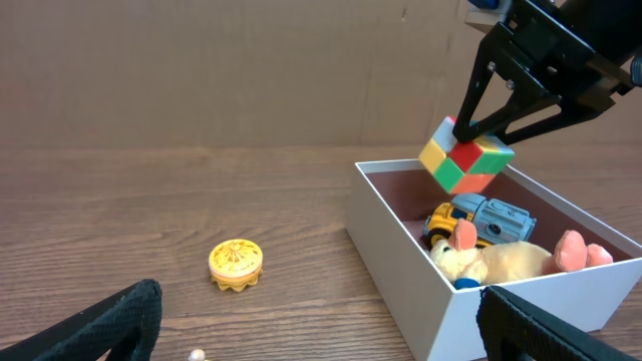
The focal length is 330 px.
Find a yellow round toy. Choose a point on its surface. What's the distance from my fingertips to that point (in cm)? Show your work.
Where the fingertips would meet: pixel (318, 297), depth ≈ 9.5 cm
Yellow round toy: pixel (235, 261), depth ≈ 31.4 cm
Ahead = object depth - fingertip depth = 31.4 - 9.5 = 21.9 cm
Right of the fingertips ≈ -8.3 cm
Down from the fingertips ≈ 4.3 cm
Distance = √(ahead² + right² + down²) = √(21.9² + (-8.3)² + 4.3²) = 23.8 cm
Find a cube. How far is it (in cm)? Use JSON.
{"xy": [464, 165], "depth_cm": 28.0}
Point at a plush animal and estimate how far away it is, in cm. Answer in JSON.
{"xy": [516, 261], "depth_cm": 28.4}
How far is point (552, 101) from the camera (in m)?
0.208
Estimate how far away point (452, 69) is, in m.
0.612
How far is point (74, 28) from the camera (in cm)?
46.6
